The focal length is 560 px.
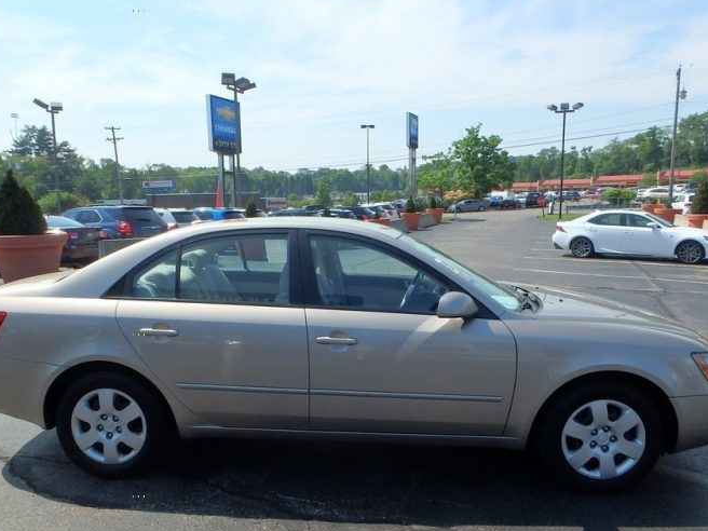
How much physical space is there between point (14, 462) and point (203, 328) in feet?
5.61

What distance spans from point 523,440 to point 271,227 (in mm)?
1995

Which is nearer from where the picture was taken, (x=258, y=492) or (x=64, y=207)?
(x=258, y=492)

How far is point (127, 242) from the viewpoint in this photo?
12328 millimetres

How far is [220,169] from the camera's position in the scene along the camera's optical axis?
96.5 feet

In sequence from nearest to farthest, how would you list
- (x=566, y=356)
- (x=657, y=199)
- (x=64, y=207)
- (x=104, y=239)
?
(x=566, y=356), (x=104, y=239), (x=657, y=199), (x=64, y=207)

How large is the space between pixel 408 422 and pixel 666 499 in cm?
156

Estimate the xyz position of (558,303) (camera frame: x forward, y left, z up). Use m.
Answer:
(3.72, -1.35, -0.25)

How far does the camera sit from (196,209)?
86.0ft

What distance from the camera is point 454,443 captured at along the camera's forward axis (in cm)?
329

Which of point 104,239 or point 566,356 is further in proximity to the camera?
point 104,239

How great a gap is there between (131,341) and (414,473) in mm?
1931

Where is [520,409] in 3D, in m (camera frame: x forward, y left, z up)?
(3.18, -0.95, -0.82)

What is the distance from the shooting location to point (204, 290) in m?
3.45

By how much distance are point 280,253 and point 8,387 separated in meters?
1.88

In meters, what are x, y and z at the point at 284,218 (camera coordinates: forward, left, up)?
(3.66, 0.45, 0.30)

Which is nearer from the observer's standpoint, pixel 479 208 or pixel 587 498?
pixel 587 498

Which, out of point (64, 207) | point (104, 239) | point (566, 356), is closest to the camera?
point (566, 356)

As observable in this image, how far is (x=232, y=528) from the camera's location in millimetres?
2921

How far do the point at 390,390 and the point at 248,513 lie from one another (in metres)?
1.04

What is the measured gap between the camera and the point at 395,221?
30.1 metres

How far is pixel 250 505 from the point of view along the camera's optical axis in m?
3.15

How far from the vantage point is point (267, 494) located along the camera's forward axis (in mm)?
3263
